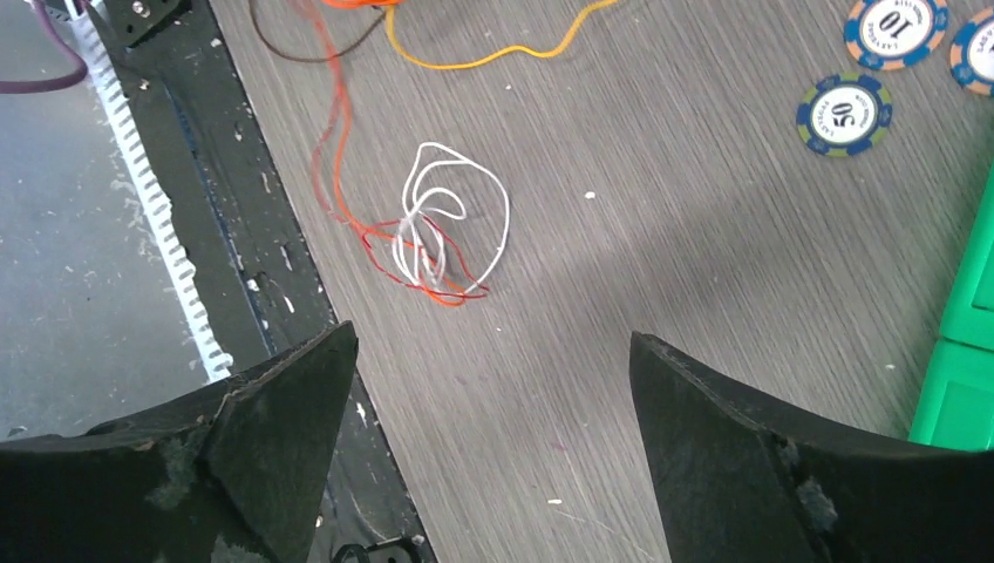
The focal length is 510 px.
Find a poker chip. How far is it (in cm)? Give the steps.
Position in the image: (846, 108)
Edges: (844, 74), (844, 155)
Span in the image = 155 - 74 = 81 px
Real span ~ 3.9 cm
Depth = focal length * real span / span in the image = 510 * 3.9 / 81 = 24.6 cm
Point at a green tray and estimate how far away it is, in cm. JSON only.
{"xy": [954, 416], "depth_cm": 21.2}
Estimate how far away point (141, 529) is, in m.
0.06
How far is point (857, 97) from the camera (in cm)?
24.3
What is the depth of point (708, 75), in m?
0.27
